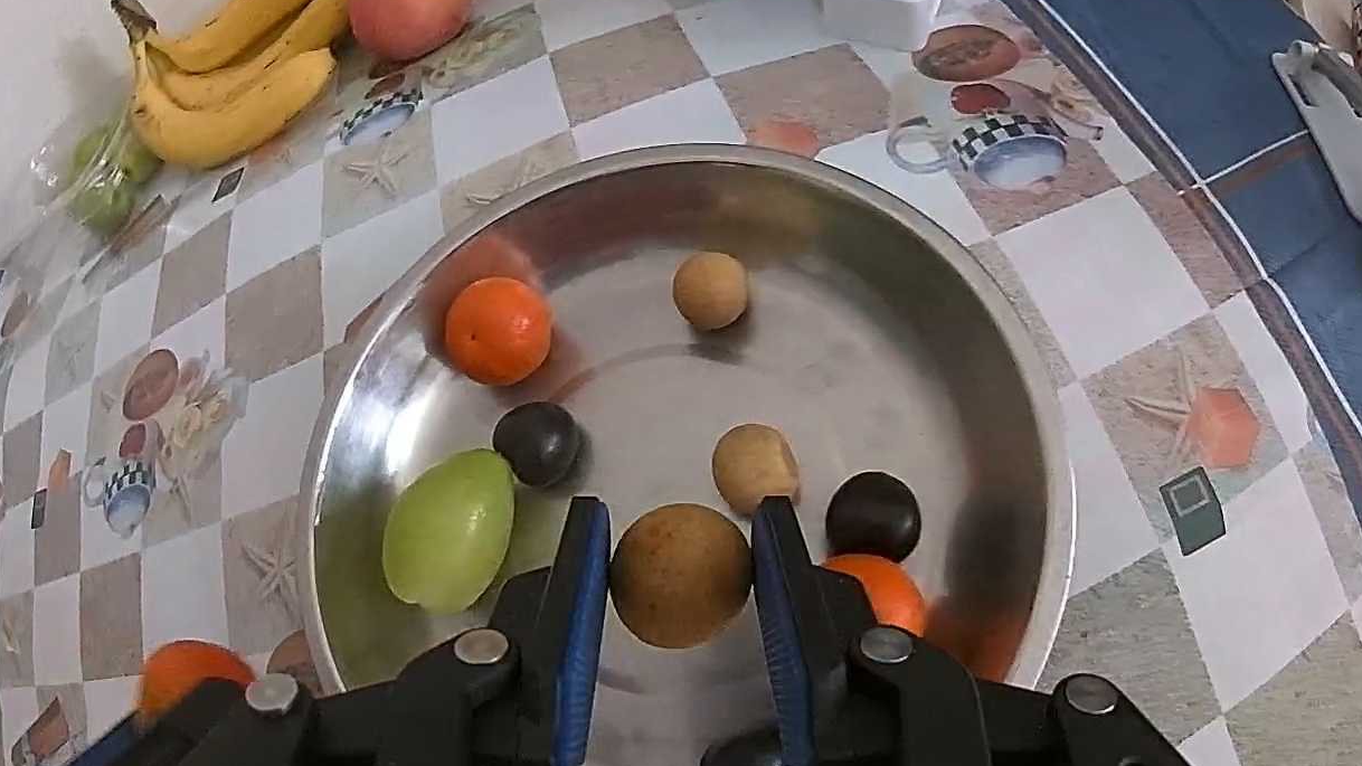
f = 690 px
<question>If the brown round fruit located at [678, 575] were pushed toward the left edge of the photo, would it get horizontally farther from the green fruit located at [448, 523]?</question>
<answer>no</answer>
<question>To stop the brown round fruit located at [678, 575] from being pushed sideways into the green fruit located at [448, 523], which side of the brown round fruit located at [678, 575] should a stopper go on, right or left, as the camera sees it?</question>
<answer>left</answer>
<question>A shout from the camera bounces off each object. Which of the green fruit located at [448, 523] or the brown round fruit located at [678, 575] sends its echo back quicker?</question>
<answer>the brown round fruit</answer>
